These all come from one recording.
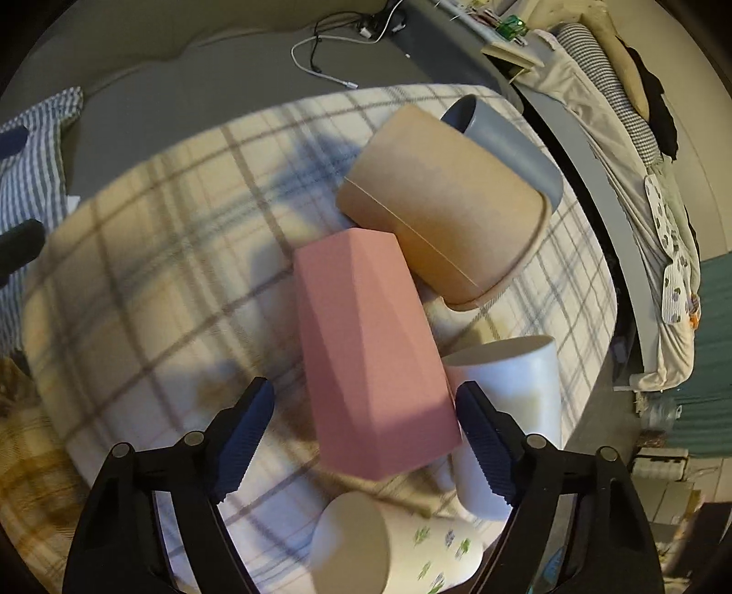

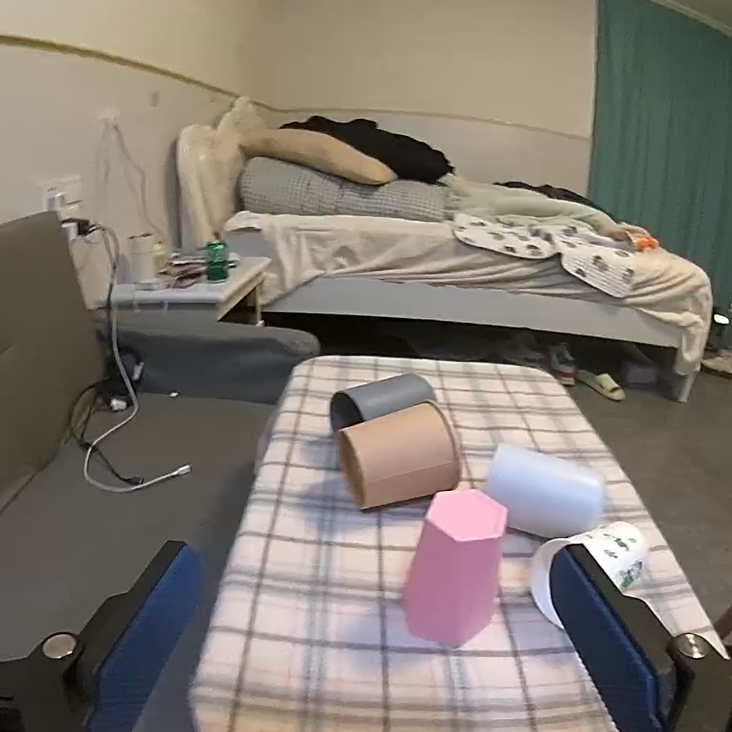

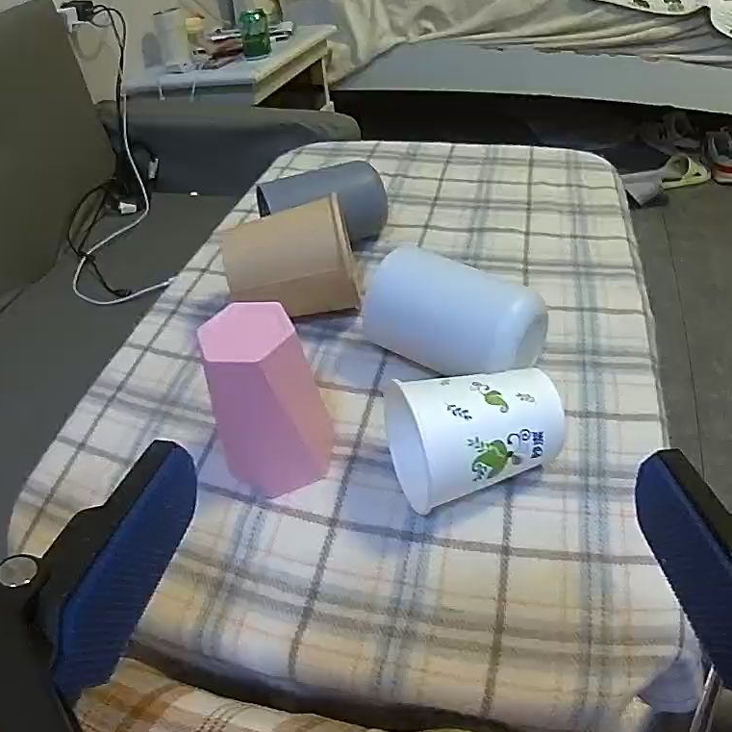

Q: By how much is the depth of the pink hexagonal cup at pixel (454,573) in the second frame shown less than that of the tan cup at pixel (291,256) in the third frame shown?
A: 126mm
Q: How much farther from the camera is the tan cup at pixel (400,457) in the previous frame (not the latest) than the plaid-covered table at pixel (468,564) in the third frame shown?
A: 118mm
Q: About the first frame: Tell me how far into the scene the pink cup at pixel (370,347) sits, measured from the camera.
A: approximately 99mm
